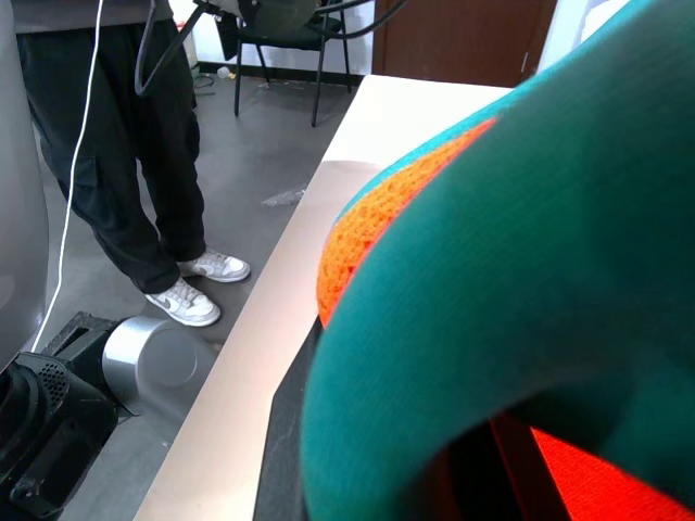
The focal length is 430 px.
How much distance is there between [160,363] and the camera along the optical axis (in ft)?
1.232

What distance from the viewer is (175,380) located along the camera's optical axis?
0.393m

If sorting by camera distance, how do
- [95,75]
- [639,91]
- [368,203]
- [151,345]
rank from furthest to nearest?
[95,75], [151,345], [368,203], [639,91]

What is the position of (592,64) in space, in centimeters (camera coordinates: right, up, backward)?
(2.6, 2.1, -4.5)

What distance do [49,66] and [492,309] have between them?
2.878ft

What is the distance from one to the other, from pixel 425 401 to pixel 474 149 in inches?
1.16

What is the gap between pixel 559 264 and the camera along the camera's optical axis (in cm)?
4.7

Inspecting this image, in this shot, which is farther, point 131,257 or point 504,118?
point 131,257

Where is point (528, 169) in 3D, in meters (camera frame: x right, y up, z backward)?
(0.020, 0.010, -0.045)

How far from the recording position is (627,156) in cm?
4.3

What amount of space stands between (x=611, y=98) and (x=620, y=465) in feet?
0.166

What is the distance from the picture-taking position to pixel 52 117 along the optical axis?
0.750 metres

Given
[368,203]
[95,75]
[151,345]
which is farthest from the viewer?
[95,75]

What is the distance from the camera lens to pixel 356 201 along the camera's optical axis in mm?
68

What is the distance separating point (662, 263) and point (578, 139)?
16 mm

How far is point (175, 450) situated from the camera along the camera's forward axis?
253 millimetres

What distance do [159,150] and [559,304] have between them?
102.8cm

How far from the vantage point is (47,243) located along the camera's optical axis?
0.822 feet

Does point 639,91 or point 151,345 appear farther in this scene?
point 151,345

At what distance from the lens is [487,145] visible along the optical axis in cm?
4.8

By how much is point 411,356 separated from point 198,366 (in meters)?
0.419

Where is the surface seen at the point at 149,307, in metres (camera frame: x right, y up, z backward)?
(-0.526, -0.131, -1.168)

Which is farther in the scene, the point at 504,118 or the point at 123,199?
the point at 123,199
